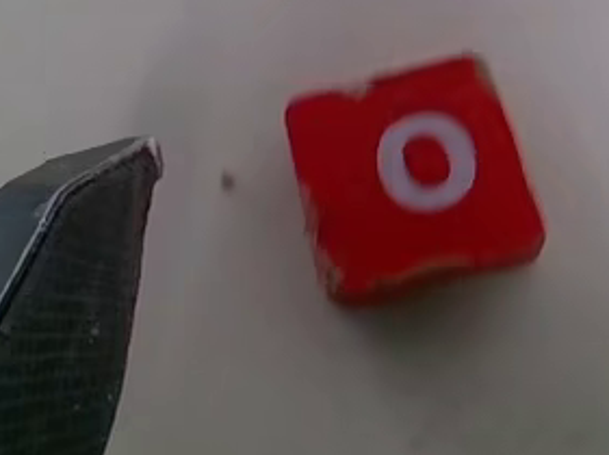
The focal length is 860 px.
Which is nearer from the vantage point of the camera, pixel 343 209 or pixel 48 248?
pixel 48 248

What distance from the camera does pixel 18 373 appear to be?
67 millimetres

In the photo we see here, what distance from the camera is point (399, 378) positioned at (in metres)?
0.115

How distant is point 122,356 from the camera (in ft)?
0.294

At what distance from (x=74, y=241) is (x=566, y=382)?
0.219 ft

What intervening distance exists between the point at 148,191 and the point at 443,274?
0.038 m

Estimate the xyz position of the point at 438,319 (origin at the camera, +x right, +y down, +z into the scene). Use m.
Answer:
(0.018, 0.012, 0.116)

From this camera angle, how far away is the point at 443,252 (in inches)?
4.26

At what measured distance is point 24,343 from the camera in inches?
2.66

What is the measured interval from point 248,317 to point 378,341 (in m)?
0.018

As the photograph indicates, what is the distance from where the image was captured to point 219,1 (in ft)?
0.441

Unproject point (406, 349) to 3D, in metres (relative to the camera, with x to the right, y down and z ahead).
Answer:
(0.013, 0.016, 0.116)

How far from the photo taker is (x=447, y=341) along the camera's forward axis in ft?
0.380

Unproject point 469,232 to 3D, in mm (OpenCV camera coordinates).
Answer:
(21, 1, 108)

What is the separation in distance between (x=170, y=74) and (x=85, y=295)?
5.8 centimetres

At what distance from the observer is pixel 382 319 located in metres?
0.117

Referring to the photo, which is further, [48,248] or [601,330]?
[601,330]

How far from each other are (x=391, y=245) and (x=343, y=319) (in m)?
0.014

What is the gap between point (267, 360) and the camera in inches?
4.49
